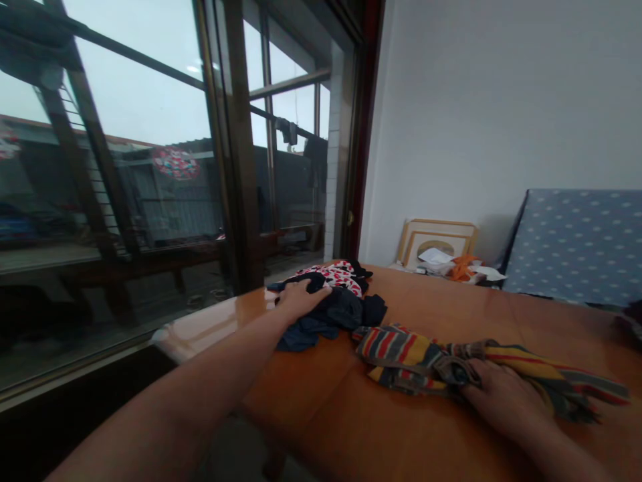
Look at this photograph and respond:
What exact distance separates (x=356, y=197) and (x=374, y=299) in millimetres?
1068

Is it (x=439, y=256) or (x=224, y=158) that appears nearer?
(x=224, y=158)

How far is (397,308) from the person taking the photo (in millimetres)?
585

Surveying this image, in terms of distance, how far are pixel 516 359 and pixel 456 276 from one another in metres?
1.008

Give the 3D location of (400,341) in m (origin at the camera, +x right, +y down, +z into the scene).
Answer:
(0.150, 0.251, 0.378)

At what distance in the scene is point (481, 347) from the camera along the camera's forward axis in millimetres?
353

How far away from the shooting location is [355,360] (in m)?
0.397

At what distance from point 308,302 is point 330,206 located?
4.314 feet

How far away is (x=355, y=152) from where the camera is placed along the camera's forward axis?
1.381 meters

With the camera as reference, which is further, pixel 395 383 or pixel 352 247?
pixel 352 247

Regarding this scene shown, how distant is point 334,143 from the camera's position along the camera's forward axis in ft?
4.901

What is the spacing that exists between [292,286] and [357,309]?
18.2cm

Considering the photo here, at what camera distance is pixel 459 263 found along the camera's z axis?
4.105 feet

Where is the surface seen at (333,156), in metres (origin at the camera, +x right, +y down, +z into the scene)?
(0.091, -0.774, 1.505)

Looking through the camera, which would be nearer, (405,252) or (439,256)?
(439,256)

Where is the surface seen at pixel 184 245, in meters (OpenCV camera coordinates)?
(-0.748, 0.032, 1.276)

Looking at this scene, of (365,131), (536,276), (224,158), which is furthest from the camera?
(365,131)

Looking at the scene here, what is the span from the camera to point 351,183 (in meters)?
1.448

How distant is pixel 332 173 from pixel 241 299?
4.179ft

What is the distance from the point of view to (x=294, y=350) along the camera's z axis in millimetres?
430

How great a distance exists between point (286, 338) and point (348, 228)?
3.960 feet

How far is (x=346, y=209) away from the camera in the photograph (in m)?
1.514

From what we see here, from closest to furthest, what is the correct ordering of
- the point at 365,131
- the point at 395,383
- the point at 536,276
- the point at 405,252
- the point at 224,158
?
the point at 395,383
the point at 224,158
the point at 536,276
the point at 365,131
the point at 405,252
